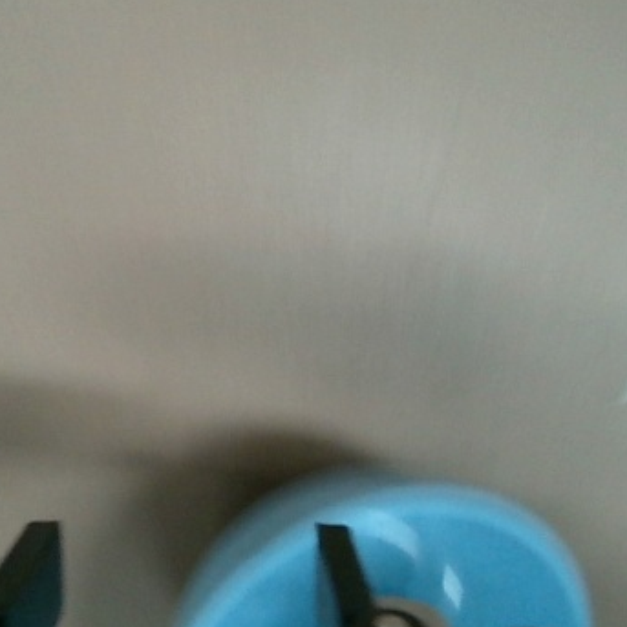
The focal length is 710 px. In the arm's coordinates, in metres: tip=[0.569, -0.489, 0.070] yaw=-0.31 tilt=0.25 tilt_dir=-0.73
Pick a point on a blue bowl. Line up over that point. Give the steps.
Blue bowl: pixel (457, 549)
Where the gripper would land: (152, 479)
Error right in the picture ~ 0.093 m
Error up in the picture ~ -0.025 m
Picture right, in the arm's axes = (cos(yaw), sin(yaw)) = (cos(-0.31), sin(-0.31)) = (0.952, -0.305)
Picture up, in the arm's axes = (-sin(yaw), cos(yaw)) = (0.305, 0.952)
Move = error right * picture right + error up * picture up = 0.093 * (0.952, -0.305) + (-0.025) * (0.305, 0.952) = (0.081, -0.052) m
Goal = tip + move = (0.569, -0.489) + (0.081, -0.052) = (0.650, -0.541) m
Length of the move = sqrt(0.081**2 + (-0.052)**2) = 0.096 m
Lined up before the move (within 0.02 m)? 0.096 >= 0.02, so no
